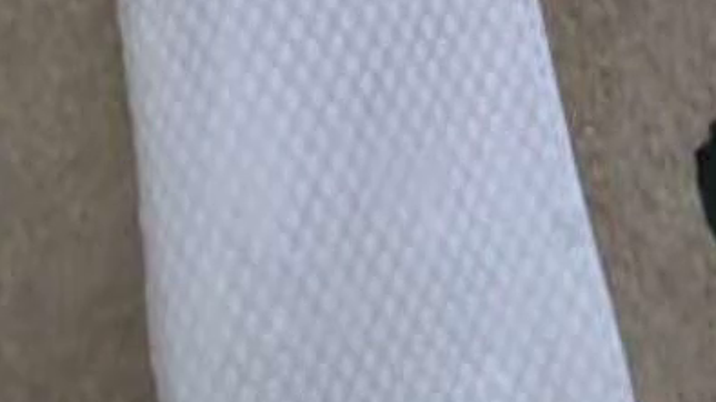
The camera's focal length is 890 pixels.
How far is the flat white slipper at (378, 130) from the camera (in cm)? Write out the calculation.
Real size: about 9.8 cm
Edges: (136, 161), (562, 108)
Apparent size = sqrt((562 - 136)^2 + (161 - 108)^2) = 429 px
Distance from the camera = focal length * real size / apparent size = 890 * 9.8 / 429 = 20.3 cm
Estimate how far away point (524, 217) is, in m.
0.202
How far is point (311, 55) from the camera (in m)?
0.199
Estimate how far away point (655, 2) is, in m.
0.222
